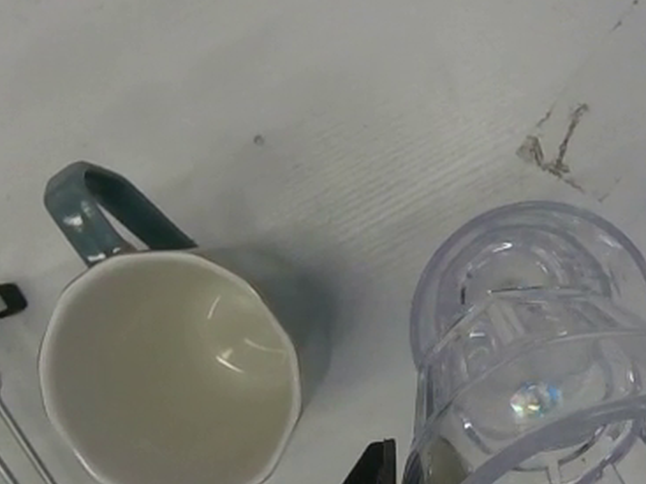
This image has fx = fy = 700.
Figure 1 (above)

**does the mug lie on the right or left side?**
Left

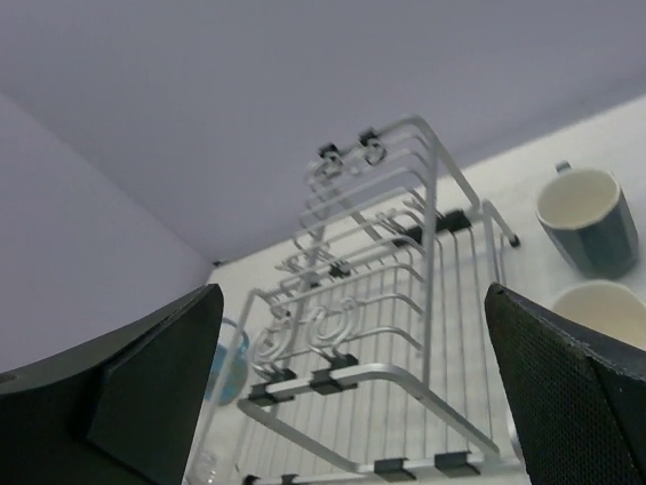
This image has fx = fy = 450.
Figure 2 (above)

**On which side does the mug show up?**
Right

